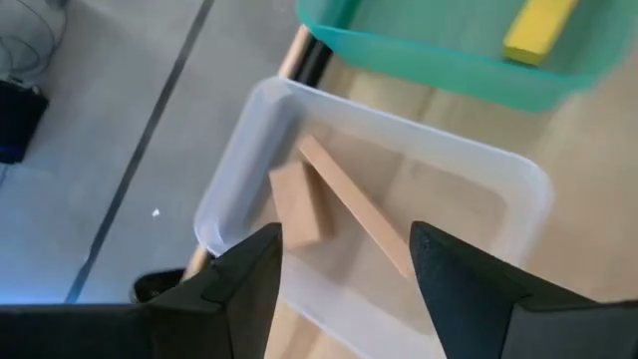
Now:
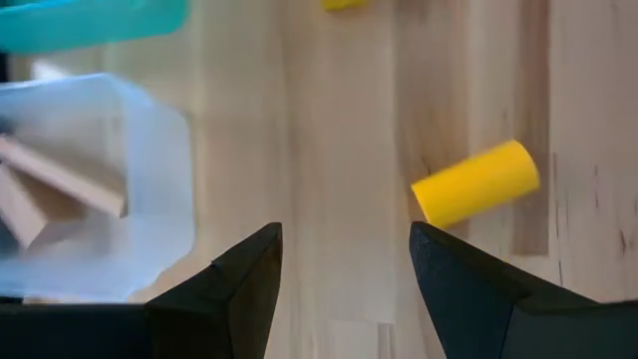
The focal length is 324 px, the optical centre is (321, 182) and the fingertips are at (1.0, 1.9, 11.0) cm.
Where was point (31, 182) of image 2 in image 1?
[316, 189]
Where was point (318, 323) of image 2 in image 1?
out of view
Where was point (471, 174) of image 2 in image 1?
out of view
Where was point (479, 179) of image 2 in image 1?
out of view
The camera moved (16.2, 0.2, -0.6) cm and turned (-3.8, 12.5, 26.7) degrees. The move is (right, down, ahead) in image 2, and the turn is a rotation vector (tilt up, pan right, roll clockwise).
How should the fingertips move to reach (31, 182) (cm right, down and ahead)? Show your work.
Same point in image 1: (316, 189)
Lens distortion: small
With the camera's turn undone = (316, 189) rotated by (3.8, -12.5, -26.7) degrees = (245, 186)
Parallax in x = 245 - 31 = 214 px
Pixels from centre = 245 - 321 = -76 px
Depth = (focal length · move right - pixels from centre · move ahead) / parallax = (324 · 16.2 - (-76) · (-0.6)) / 214 = (5248.8 - 45.6) / 214 = 5203.2 / 214 = 24.3 cm
Right of the camera ≈ -22.1 cm
Down from the camera ≈ 0.0 cm
From the fingertips = (right, down, depth) - fingertips = (-22.1, 0.0, 24.3) - (1.0, 1.9, 11.0) = (-23.1, -1.9, 13.3) cm
Would closing now pinch that exact spot? no
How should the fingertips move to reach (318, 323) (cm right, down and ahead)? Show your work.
Same point in image 1: out of view, so can't triangulate
Estimated depth ≈ 21.9 cm
Right of the camera = (x - centre x) · depth / focal length = (318 - 321) · 21.9 / 324 = -0.2 cm
Down from the camera = (y - centre y) · depth / focal length = (323 - 182) · 21.9 / 324 = 9.5 cm
From the fingertips = (right, down, depth) - fingertips = (-0.2, 9.5, 21.9) - (1.0, 1.9, 11.0) = (-1.2, 7.6, 10.9) cm
Would closing now pinch that exact spot? no
